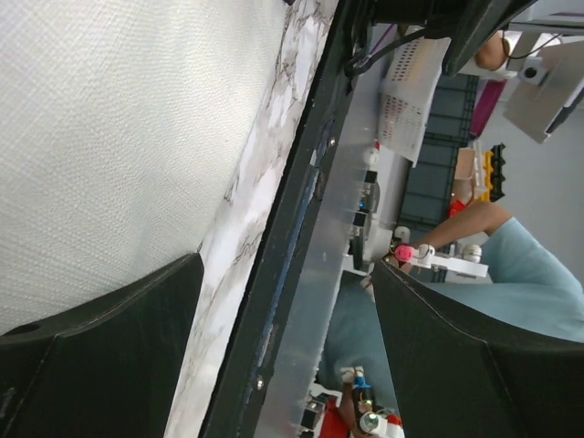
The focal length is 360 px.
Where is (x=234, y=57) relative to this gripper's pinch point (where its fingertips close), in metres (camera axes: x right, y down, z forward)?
(-0.019, -0.091, 0.005)

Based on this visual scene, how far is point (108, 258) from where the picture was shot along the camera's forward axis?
10.7 cm

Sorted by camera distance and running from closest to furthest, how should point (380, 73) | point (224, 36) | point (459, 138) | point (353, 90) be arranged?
point (224, 36) → point (353, 90) → point (380, 73) → point (459, 138)

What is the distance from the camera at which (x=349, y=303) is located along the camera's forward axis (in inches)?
39.75

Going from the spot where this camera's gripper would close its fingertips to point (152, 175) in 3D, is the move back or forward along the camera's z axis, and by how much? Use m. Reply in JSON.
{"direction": "back", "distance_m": 0.030}

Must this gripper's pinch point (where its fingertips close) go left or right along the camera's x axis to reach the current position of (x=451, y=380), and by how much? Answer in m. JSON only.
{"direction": "right", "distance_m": 0.040}

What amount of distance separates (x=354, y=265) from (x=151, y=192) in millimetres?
1019

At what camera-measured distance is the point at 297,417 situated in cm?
62.5

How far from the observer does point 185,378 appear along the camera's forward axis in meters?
0.177

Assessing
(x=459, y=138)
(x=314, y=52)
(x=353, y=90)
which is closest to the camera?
(x=314, y=52)

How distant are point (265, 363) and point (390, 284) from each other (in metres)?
0.218

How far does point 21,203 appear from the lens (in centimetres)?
7.8

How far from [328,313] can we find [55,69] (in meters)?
0.675

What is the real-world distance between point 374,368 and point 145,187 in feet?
3.047

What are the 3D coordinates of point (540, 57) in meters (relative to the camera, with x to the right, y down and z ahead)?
(0.558, -0.376, 0.800)

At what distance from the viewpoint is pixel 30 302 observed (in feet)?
0.280

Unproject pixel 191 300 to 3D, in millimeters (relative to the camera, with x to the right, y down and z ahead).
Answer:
(-44, 33, 152)

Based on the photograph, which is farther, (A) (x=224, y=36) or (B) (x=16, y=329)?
(A) (x=224, y=36)

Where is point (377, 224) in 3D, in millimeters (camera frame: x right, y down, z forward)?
(246, 5, 1063)

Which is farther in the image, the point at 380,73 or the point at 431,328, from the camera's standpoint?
the point at 380,73

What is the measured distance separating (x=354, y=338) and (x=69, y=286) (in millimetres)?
943

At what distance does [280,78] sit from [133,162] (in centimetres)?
12.9

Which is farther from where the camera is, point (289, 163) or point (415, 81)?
point (415, 81)

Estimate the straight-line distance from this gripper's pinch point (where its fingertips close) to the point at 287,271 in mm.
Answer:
172

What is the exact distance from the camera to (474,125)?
246.8 centimetres

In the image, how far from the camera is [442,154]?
241.3 centimetres

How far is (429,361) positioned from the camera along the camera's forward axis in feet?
0.289
